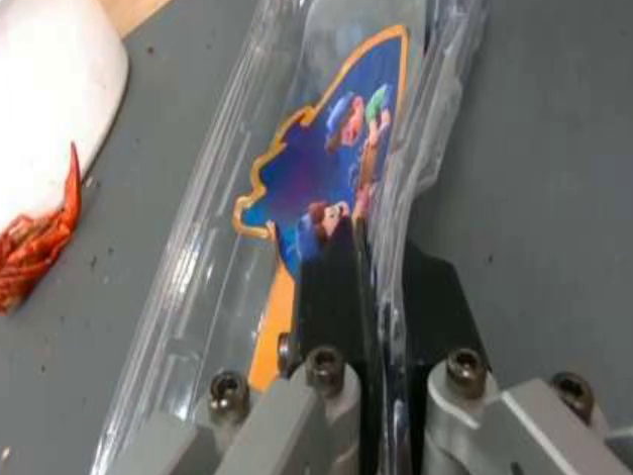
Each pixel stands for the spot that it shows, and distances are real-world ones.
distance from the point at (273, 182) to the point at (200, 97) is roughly 13 centimetres
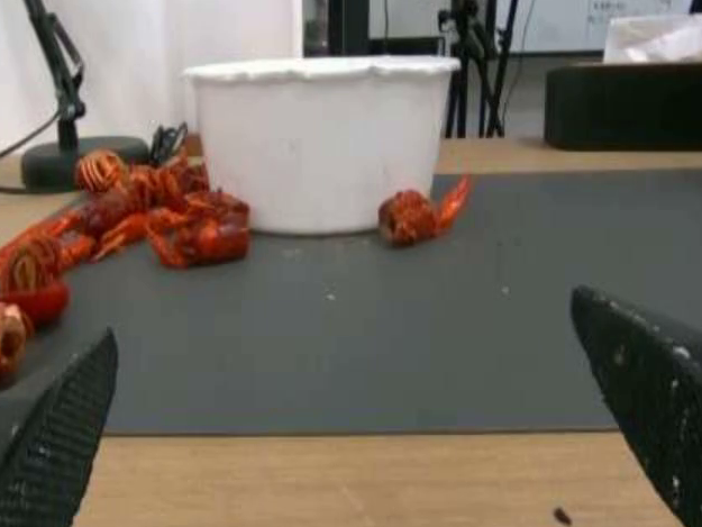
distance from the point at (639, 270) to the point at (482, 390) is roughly 17 centimetres
